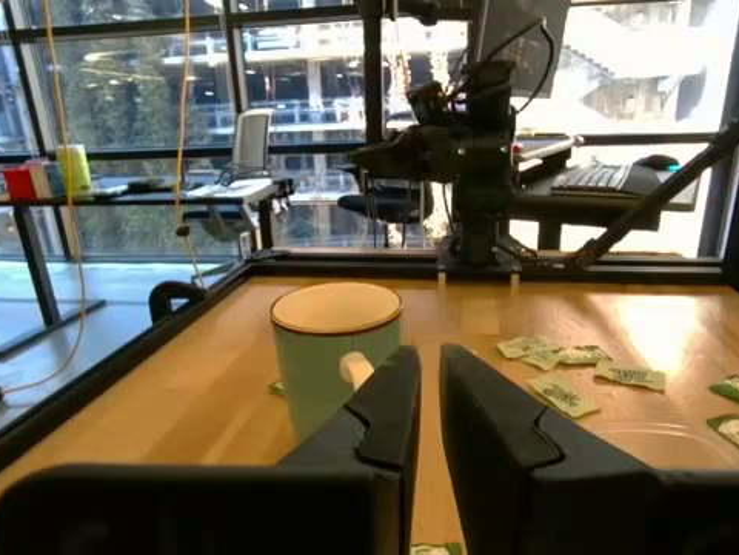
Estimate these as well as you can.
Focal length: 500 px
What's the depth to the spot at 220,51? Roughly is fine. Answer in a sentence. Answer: It's roughly 3.1 m from the lens.
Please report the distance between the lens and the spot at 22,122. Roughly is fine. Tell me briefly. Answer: Roughly 3.4 m from the viewpoint.
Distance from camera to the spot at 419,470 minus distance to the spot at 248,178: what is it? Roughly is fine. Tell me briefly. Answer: Around -2.2 m, I think.
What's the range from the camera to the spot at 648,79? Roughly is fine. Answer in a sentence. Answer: It's roughly 2.5 m from the lens.
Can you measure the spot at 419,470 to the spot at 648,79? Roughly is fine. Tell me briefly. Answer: Approximately 2.8 m.
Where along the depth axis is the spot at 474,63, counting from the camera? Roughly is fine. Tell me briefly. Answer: 0.6 m or so.
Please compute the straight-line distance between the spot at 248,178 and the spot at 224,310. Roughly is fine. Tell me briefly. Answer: roughly 2.0 m
